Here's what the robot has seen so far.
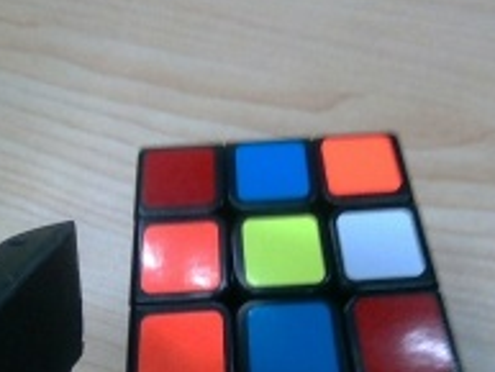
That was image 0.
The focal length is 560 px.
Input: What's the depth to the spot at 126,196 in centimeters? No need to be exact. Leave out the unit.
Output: 18
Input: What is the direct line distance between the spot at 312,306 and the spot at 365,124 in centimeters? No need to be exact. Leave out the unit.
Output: 12
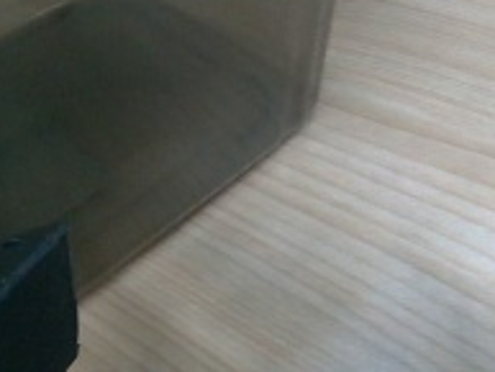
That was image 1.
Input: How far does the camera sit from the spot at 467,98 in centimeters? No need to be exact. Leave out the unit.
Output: 18
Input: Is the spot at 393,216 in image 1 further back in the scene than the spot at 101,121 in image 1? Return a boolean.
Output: true
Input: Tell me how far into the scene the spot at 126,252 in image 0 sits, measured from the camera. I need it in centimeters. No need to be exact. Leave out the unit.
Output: 17
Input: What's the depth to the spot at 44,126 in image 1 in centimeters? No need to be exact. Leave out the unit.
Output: 10
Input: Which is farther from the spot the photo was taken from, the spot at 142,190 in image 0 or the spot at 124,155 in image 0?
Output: spot at 124,155 in image 0
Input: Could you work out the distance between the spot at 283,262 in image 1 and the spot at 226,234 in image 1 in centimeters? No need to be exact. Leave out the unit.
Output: 2
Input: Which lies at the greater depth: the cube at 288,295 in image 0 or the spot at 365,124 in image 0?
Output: spot at 365,124 in image 0
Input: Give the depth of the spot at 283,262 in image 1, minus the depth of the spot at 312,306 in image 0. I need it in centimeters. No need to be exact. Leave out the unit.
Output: 6
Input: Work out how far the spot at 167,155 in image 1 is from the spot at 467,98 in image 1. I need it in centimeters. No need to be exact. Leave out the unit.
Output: 10
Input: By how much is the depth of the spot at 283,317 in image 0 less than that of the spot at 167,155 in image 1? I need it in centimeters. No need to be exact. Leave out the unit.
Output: 5
